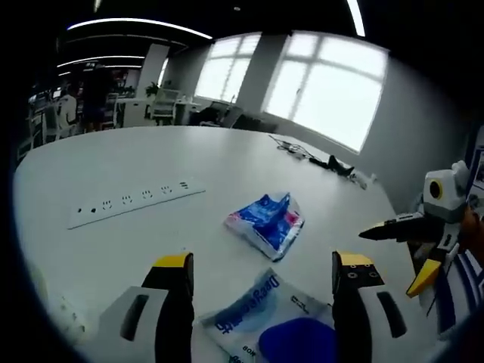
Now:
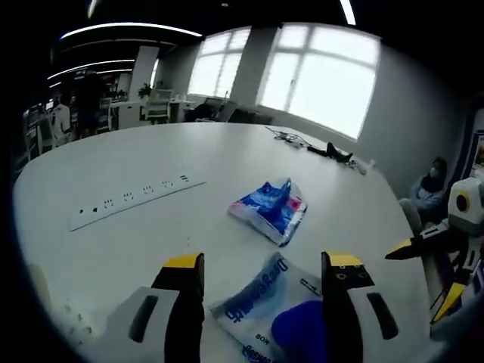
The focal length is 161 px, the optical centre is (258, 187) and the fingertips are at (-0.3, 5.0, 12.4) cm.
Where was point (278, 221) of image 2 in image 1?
[273, 237]
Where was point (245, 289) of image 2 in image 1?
[236, 303]
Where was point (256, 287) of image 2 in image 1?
[247, 302]
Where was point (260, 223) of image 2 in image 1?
[255, 238]
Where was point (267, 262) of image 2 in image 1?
[259, 277]
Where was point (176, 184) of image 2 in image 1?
[175, 191]
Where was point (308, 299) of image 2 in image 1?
[297, 316]
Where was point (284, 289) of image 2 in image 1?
[274, 305]
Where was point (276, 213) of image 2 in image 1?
[272, 228]
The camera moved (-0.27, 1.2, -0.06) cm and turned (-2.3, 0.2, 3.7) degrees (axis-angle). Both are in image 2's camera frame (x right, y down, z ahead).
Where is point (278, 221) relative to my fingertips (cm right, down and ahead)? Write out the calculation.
In image 1: (273, 237)
Lens distortion: small
Corrected for the turn = (273, 237) rotated by (2.3, -0.2, -3.7) degrees = (275, 229)
Parallax in y = 229 - 221 = 8 px, too small to triangulate
Depth ~ 25.3 cm
Right of the camera ~ 3.3 cm
Down from the camera ~ 5.6 cm
Offset = (right, down, depth) - fingertips = (3.3, 5.6, 25.3) - (-0.3, 5.0, 12.4) = (3.6, 0.6, 12.9) cm
Would closing now pinch that exact spot? no
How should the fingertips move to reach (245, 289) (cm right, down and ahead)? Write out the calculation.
In image 1: (236, 303)
Lens distortion: too large to triangulate
Depth ~ 12.6 cm
Right of the camera ~ -1.2 cm
Down from the camera ~ 9.5 cm
Offset = (right, down, depth) - fingertips = (-1.2, 9.5, 12.6) - (-0.3, 5.0, 12.4) = (-0.9, 4.5, 0.2) cm
Would closing now pinch that exact spot? no
